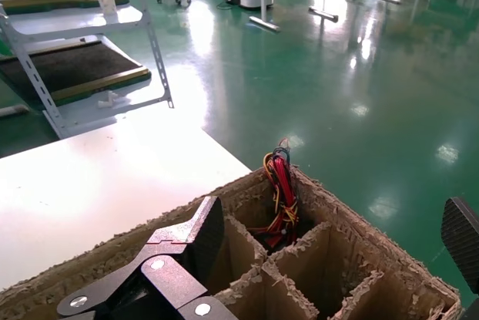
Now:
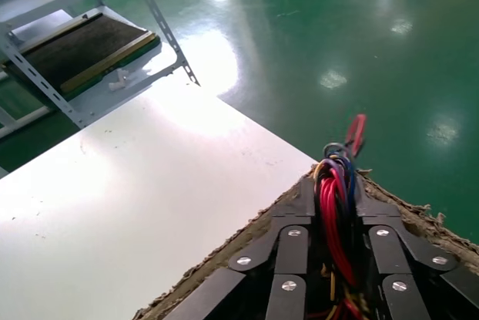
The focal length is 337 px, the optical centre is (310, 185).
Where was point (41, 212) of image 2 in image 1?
[45, 186]
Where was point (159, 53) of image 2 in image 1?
[147, 86]
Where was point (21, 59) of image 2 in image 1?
[30, 66]
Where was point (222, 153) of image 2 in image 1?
[201, 169]
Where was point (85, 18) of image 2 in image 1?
[82, 41]
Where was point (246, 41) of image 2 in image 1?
[223, 92]
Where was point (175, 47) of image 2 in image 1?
[165, 85]
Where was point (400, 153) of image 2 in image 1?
hidden
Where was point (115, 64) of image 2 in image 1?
[107, 86]
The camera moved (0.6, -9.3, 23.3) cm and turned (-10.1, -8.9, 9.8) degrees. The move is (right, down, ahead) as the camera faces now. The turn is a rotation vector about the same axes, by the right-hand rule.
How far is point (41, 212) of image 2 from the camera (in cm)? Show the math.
Match in image 1: (45, 186)
Lens distortion: small
Corrected for the turn = (45, 186) rotated by (10.1, 8.9, -9.8) degrees = (119, 166)
Parallax in x = 119 - 41 = 78 px
Pixels from centre = 119 - 310 = -191 px
Depth = (focal length * move right - pixels from centre * move ahead) / parallax = (337 * 0.6 - (-191) * 23.3) / 78 = (202.2 - (-4450.3)) / 78 = 4652.5 / 78 = 59.6 cm
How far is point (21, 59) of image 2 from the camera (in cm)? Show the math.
Match in image 1: (30, 66)
Lens distortion: small
Corrected for the turn = (30, 66) rotated by (10.1, 8.9, -9.8) degrees = (75, 57)
Parallax in x = 75 - 21 = 54 px
Pixels from centre = 75 - 310 = -235 px
Depth = (focal length * move right - pixels from centre * move ahead) / parallax = (337 * 0.6 - (-235) * 23.3) / 54 = (202.2 - (-5475.5)) / 54 = 5677.7 / 54 = 105.1 cm
